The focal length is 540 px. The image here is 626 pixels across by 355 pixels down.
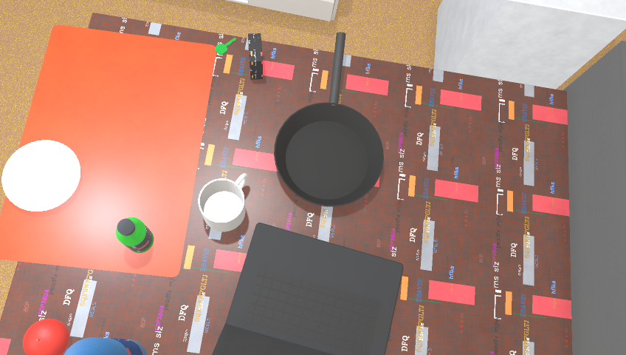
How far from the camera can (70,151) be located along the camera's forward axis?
1.129 meters

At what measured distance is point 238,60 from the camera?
1.256 meters

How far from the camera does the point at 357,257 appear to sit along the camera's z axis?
1.132 metres

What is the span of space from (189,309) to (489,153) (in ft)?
2.466

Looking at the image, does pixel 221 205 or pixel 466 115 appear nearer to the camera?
pixel 221 205

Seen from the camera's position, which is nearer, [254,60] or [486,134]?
[254,60]

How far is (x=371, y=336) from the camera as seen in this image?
3.559 ft

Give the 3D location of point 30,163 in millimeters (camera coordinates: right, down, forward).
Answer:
(-596, -29, 1131)

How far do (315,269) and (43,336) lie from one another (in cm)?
52.3

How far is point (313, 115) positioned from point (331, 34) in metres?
1.242

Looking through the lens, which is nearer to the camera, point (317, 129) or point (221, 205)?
point (221, 205)

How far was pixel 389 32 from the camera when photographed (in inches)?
93.73

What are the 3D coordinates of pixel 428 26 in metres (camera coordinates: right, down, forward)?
(0.519, -0.679, 2.410)

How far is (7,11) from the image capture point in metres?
2.232

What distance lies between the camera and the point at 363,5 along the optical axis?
2.409m

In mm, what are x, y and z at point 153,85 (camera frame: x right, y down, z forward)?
(-361, -209, 1216)

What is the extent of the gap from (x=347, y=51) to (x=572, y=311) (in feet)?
4.931

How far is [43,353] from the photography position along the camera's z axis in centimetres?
96.9

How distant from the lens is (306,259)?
112.0 cm

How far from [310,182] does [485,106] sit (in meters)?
0.467

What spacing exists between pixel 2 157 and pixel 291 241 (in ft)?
4.862
